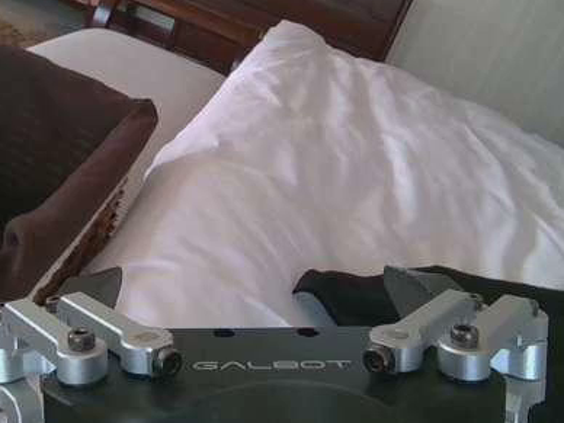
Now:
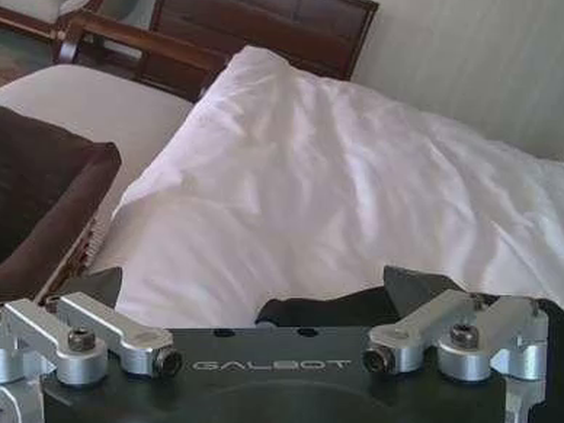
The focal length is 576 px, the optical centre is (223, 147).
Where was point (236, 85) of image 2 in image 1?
[272, 56]
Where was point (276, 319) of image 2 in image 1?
[315, 291]
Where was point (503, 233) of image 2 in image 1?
[545, 226]
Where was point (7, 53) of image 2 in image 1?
[40, 16]
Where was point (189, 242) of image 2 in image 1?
[227, 205]
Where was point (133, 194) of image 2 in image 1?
[167, 154]
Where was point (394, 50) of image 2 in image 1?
[431, 37]
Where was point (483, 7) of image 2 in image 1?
out of view
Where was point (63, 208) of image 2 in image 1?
[99, 160]
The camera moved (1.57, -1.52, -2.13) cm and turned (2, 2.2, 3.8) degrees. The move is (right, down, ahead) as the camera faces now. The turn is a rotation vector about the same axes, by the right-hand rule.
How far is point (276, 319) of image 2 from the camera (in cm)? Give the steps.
Match in image 1: (315, 291)
Lens distortion: small
With the camera's turn undone = (315, 291) rotated by (-2, -2.2, -3.8) degrees = (303, 306)
Parallax in x = 303 - 276 = 27 px
Pixels from centre = 303 - 223 = 80 px
Depth = (focal length * move right - pixels from centre * move ahead) / parallax = (576 * 1.57 - 80 * (-2.13)) / 27 = (904.32 - (-170.4)) / 27 = 1074.72 / 27 = 39.8 cm
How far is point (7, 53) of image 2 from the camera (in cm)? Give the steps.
Match in image 1: (40, 16)
Lens distortion: small
With the camera's turn undone = (40, 16) rotated by (-2, -2.2, -3.8) degrees = (9, 49)
Parallax in y = 49 - 53 = -4 px, too small to triangulate
Depth ≈ 300.5 cm
